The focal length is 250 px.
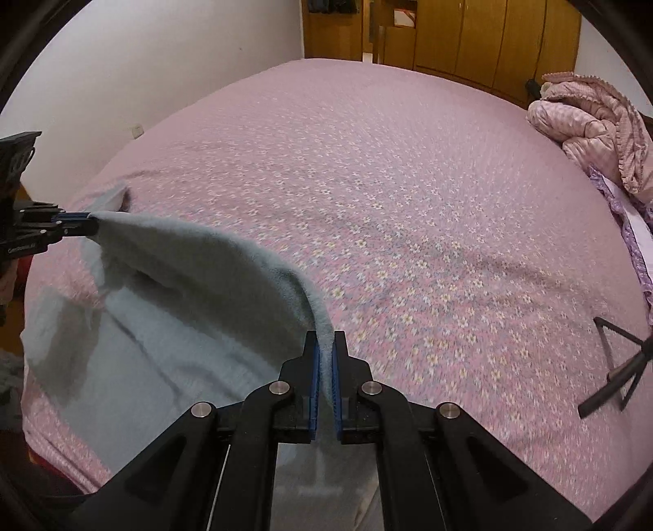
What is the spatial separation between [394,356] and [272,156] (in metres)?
0.324

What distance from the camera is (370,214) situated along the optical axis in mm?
275

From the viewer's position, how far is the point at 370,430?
63 millimetres

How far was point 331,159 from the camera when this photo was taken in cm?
34.0

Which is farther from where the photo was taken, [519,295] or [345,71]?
[345,71]

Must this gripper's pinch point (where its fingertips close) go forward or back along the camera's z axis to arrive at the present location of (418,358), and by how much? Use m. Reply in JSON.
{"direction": "forward", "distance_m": 0.060}

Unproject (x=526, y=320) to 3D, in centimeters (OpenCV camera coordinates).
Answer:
(21.8, 4.5, 20.4)

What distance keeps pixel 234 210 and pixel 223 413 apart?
259 millimetres

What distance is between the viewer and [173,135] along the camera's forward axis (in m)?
0.444

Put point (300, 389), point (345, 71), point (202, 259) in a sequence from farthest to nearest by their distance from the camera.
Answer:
point (345, 71) → point (202, 259) → point (300, 389)

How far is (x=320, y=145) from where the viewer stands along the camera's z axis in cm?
36.5

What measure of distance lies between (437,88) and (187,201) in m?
0.974

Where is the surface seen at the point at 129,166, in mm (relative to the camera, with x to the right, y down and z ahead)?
(-424, -245, 388)

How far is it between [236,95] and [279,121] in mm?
333

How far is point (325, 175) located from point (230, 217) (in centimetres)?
13.5

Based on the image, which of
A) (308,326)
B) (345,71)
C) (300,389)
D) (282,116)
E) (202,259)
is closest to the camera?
(300,389)

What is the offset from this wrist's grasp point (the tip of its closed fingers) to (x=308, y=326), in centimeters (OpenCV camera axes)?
(-1.0, -1.1, 0.5)

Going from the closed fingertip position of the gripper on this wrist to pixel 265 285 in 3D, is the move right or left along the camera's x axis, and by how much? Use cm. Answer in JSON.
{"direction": "left", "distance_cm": 3.7}

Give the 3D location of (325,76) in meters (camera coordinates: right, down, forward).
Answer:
(0.005, -0.710, 0.678)

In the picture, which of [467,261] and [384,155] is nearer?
[467,261]

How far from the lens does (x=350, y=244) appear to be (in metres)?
0.252

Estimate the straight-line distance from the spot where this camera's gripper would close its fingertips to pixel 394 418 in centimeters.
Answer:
7.0

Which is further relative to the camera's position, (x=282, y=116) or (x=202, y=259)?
(x=282, y=116)

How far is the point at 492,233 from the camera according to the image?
26.3cm

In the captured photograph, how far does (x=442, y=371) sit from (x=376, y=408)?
144 mm

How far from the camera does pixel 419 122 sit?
442mm

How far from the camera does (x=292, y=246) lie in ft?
0.822
